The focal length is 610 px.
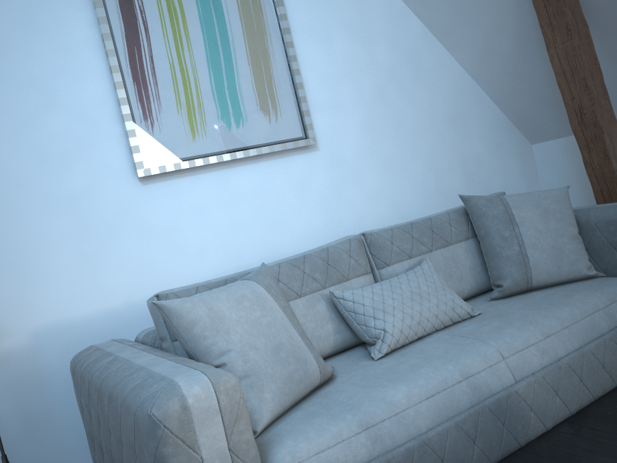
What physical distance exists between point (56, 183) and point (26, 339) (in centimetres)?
65

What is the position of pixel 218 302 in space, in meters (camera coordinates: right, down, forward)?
(-0.28, 0.22, 1.90)

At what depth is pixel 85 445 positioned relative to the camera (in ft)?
8.23

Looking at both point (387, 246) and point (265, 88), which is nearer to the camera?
point (387, 246)

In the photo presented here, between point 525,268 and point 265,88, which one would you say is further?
point 265,88

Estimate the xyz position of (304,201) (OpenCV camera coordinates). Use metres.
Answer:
(-0.02, -0.15, 3.15)

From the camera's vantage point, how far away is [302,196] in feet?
10.3

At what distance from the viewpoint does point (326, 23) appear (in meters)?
3.30

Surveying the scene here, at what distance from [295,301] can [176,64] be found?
1284 mm

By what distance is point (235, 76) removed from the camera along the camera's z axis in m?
2.95

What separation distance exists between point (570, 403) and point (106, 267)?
190 centimetres

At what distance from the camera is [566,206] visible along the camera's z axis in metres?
2.76

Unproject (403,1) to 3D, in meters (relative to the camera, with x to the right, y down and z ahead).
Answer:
(0.56, -1.37, 3.60)

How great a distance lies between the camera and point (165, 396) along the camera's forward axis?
1.43m

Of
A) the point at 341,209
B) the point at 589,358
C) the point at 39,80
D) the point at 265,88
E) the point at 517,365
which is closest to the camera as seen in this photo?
the point at 517,365

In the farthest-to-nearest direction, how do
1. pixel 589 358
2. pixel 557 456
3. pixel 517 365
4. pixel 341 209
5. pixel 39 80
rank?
pixel 341 209 > pixel 39 80 > pixel 589 358 > pixel 517 365 > pixel 557 456

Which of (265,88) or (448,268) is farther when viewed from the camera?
(265,88)

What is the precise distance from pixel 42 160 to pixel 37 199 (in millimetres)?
162

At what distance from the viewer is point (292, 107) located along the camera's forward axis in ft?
10.2

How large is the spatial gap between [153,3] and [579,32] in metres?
2.05

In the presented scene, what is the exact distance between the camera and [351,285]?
8.03 feet

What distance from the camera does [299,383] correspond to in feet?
6.26

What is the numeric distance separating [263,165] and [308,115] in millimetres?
373
